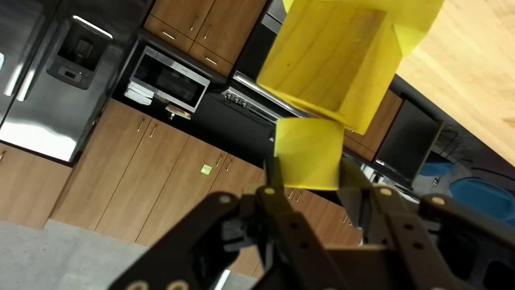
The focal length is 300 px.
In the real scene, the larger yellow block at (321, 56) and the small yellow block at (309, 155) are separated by 4.9 cm, point to point.
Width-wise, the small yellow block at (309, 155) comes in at 3.6 cm.
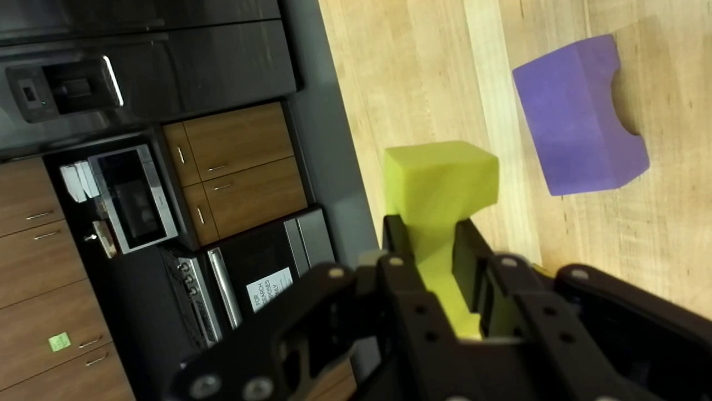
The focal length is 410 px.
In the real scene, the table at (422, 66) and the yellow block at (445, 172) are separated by 21.1 cm, point to point.
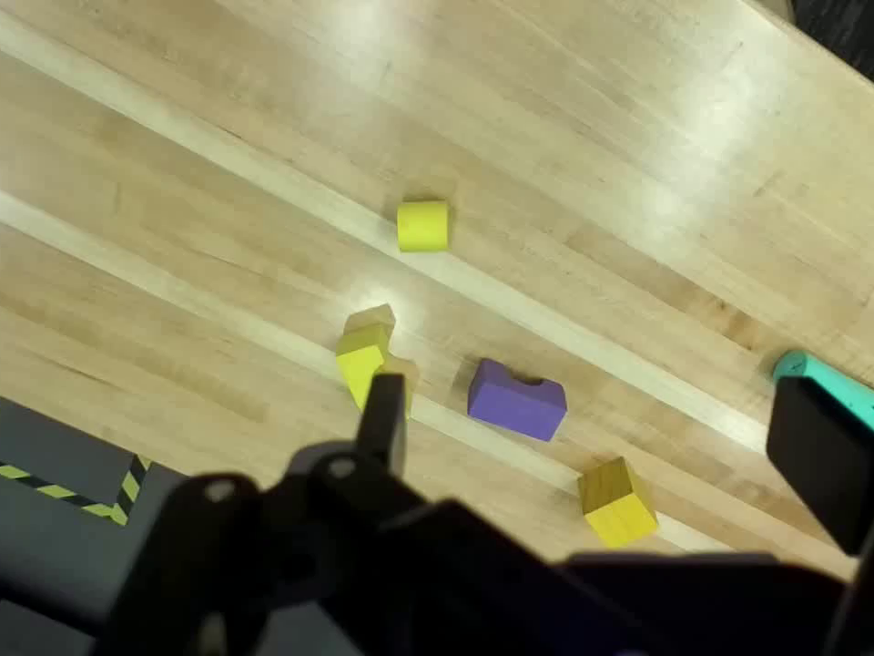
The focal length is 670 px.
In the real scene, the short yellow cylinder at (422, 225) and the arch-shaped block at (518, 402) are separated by 16.9 cm, point to point.
